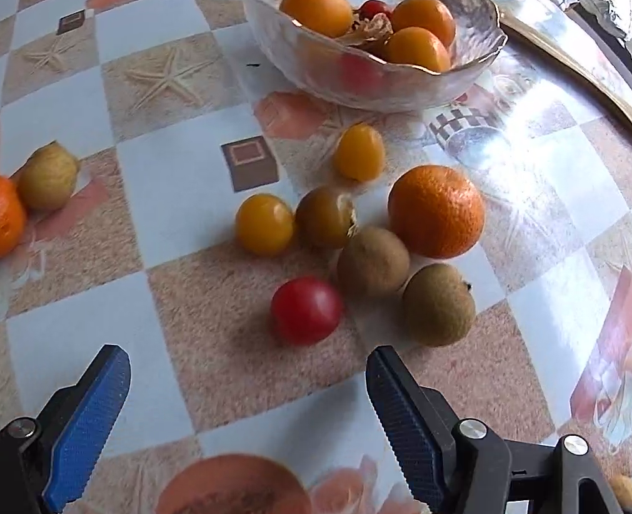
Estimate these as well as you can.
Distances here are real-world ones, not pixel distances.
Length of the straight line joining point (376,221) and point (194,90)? 107 millimetres.
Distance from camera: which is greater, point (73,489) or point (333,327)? Point (333,327).
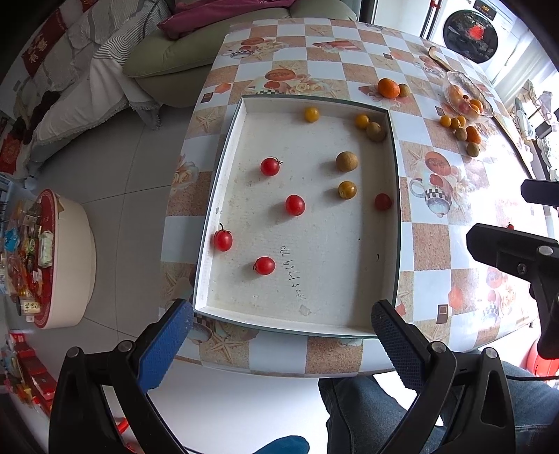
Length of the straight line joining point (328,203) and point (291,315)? 136 millimetres.
